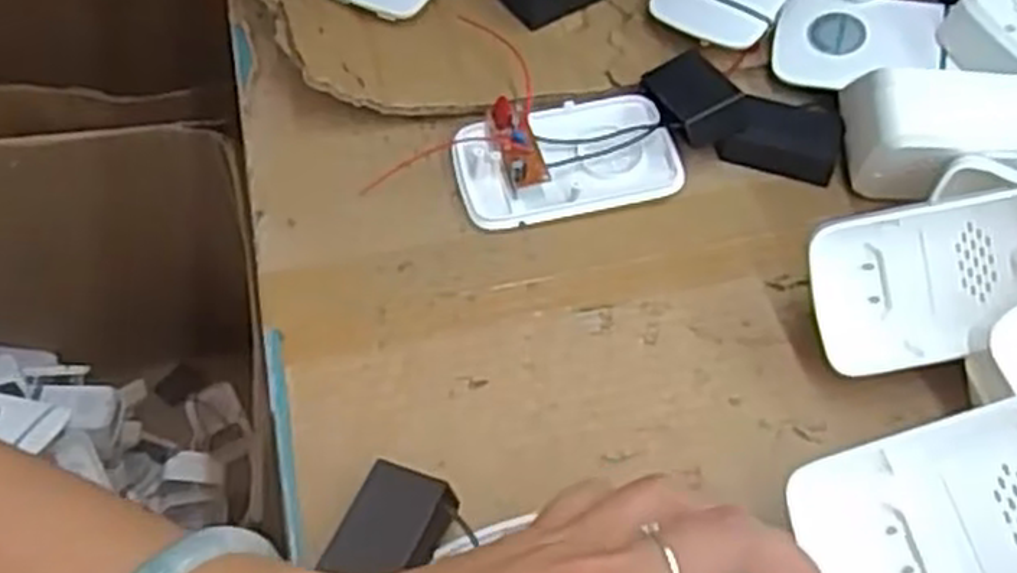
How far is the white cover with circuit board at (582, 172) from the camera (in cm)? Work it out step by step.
Opposite edges: (455, 184), (674, 141)
True size ≈ 9.7 cm
Apparent size = sqrt((674 - 455)^2 + (184 - 141)^2) = 223 px
Focal length ≈ 1020 px
Distance from the camera = focal length * true size / apparent size = 1020 * 9.7 / 223 = 44.4 cm
